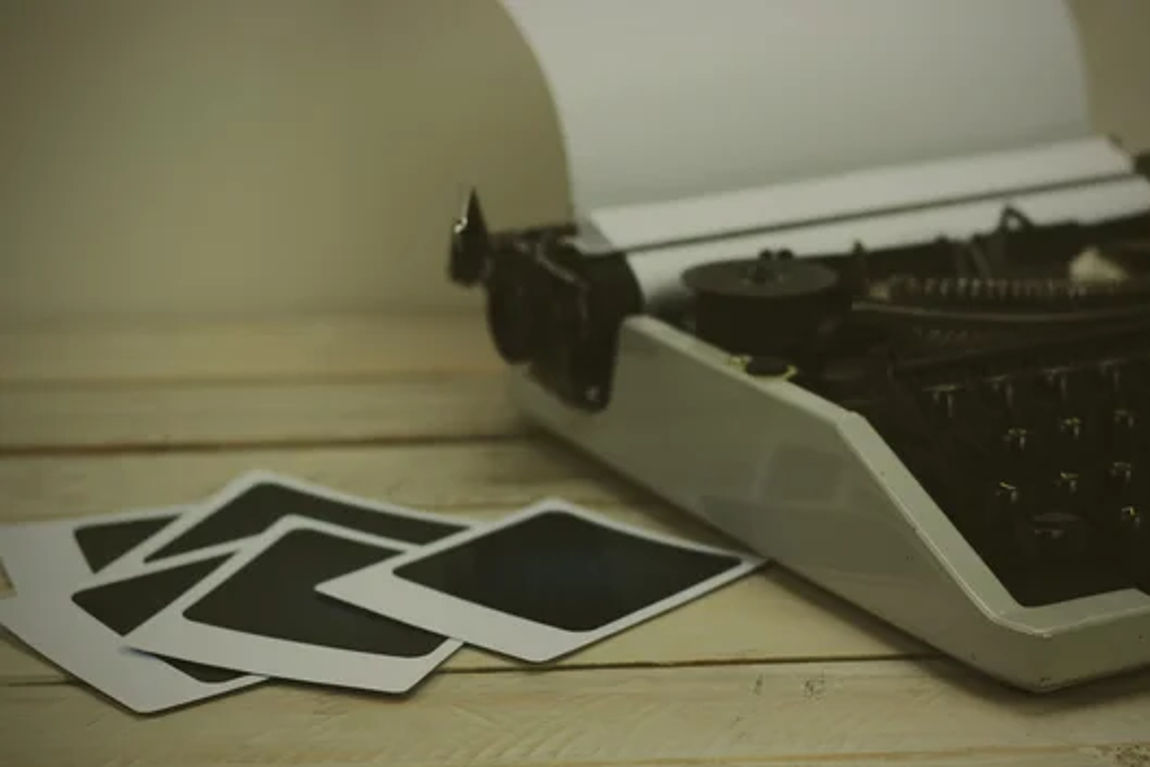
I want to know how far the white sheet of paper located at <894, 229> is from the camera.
That's 88.8 centimetres.
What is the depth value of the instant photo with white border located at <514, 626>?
Depth: 74.9 centimetres.
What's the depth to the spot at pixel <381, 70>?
About 103.4 centimetres from the camera.
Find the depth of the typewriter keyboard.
About 74.7 centimetres.
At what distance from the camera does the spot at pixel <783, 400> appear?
77.1 centimetres.
